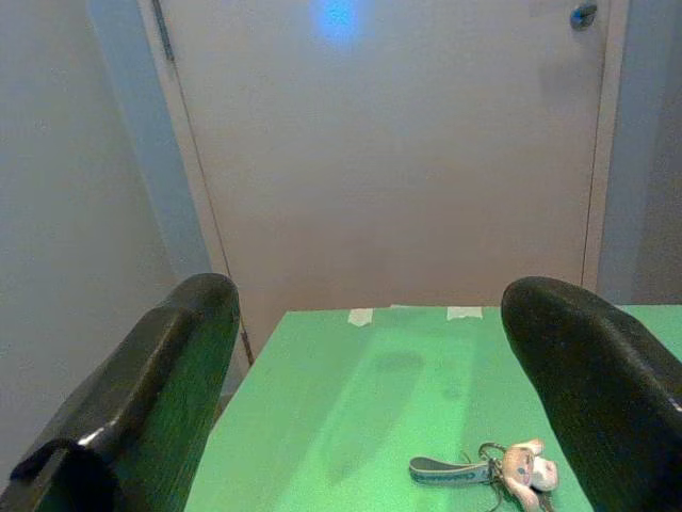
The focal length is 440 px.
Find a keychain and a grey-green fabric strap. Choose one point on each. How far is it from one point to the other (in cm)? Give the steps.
Keychain: at (522, 472), depth ≈ 31.3 cm
Grey-green fabric strap: at (432, 472), depth ≈ 34.9 cm
Difference in the image plane ≈ 6.1 cm
Depth difference = 34.9 − 31.3 = 3.6 cm
Total distance = √(difference in the image plane² + depth difference²) = √(6.1² + 3.6²) = 7.1 cm
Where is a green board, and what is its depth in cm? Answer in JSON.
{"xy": [339, 400], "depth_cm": 45.1}
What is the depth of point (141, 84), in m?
0.888
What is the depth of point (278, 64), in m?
0.876
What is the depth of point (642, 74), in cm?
89.1
